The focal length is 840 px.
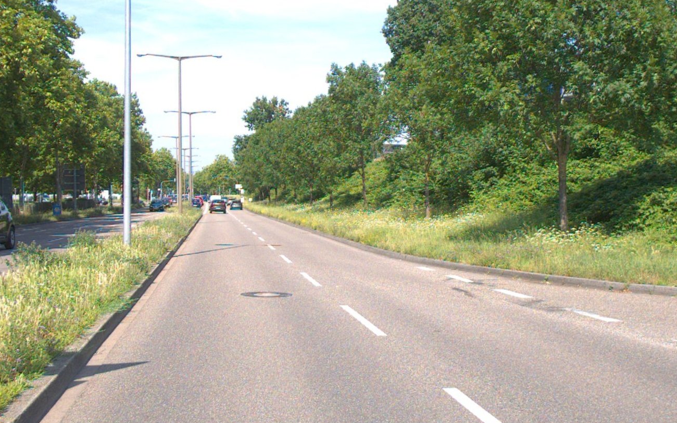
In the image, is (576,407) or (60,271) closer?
(576,407)

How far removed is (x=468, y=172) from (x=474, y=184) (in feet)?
3.39

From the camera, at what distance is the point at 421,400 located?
628cm

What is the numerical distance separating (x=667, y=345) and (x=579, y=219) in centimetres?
1624

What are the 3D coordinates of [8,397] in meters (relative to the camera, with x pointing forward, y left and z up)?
(5.46, 2.15, -1.16)

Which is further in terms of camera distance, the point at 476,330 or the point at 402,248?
the point at 402,248

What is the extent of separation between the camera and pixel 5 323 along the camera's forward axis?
7.27m

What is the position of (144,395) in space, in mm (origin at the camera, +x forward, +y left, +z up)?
(6318, 1455, -1320)

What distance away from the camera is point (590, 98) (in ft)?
66.8

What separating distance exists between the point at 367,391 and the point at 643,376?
97.9 inches

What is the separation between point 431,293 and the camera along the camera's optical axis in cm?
1382

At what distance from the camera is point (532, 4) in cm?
2042

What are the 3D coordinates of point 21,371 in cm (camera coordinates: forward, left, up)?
(630, 238, -115)

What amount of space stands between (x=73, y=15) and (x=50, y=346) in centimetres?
4709

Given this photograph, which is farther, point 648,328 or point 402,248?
point 402,248

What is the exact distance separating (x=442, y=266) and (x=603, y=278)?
4988 mm

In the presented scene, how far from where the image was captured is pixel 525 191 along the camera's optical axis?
1253 inches

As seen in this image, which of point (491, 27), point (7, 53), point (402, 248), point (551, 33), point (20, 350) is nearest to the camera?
point (20, 350)

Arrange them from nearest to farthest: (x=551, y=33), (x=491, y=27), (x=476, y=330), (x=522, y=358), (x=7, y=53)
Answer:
(x=522, y=358), (x=476, y=330), (x=551, y=33), (x=491, y=27), (x=7, y=53)

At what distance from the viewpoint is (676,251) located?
17825 mm

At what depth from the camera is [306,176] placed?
7854 cm

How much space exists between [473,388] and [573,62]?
15.0 meters

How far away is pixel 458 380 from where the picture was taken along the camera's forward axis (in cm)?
706
